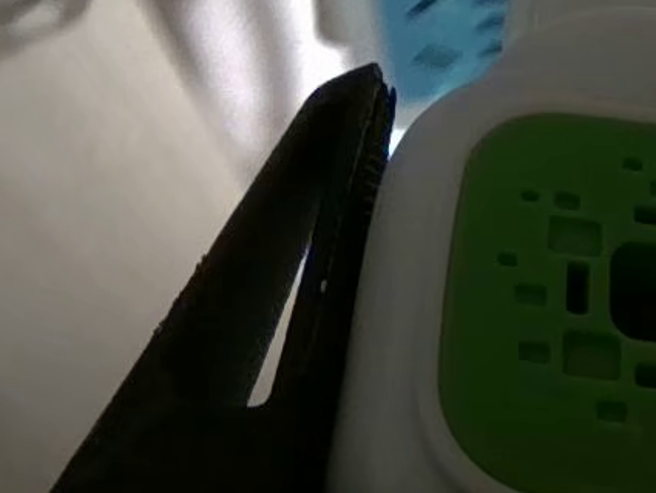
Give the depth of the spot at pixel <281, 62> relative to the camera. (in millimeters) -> 266 mm
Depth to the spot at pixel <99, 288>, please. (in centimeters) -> 143.4 cm
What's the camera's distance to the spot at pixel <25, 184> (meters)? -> 1.314 m
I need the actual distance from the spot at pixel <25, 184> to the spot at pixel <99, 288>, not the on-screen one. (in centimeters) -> 18.8 cm
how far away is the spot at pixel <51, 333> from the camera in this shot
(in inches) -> 58.9 in
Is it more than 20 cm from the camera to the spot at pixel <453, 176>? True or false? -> false
